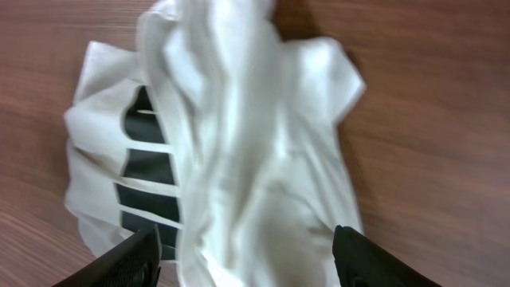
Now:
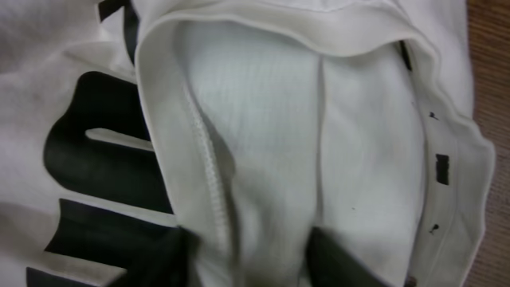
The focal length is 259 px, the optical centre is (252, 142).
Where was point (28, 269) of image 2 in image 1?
[113, 182]
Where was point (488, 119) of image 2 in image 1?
[380, 80]
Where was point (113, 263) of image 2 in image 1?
[154, 178]
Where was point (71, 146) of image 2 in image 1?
[134, 119]
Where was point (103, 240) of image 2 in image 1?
[149, 165]
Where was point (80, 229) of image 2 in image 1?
[139, 161]
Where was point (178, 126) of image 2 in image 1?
[181, 100]
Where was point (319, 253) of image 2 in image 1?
on the gripper
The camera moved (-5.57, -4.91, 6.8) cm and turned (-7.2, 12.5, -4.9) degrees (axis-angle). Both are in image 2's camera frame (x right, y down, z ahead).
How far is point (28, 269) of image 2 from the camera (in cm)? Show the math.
Match in image 1: (113, 182)
Lens distortion: small
Without the rotation = (113, 182) rotated by (7.2, -12.5, 4.9) degrees = (29, 136)
Disparity in y = 136 - 269 = -133 px
Pixels from centre = 136 - 142 = -6 px
Depth = (focal length * move down - pixels from centre * move ahead) / disparity = (259 * (-4.91) - (-6) * 6.8) / (-133) = (-1271.69 - (-40.8)) / (-133) = -1230.89 / (-133) = 9.3 cm
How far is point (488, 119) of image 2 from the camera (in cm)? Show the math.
Match in image 1: (380, 80)
Lens distortion: small
Without the rotation = (380, 80) rotated by (7.2, -12.5, 4.9) degrees = (324, 59)
Disparity in x = 324 - 488 = -164 px
Pixels from centre = 324 - 252 = 72 px
Depth = (focal length * move right - pixels from centre * move ahead) / disparity = (259 * (-5.57) - 72 * 6.8) / (-164) = (-1442.63 - 489.6) / (-164) = -1932.23 / (-164) = 11.8 cm
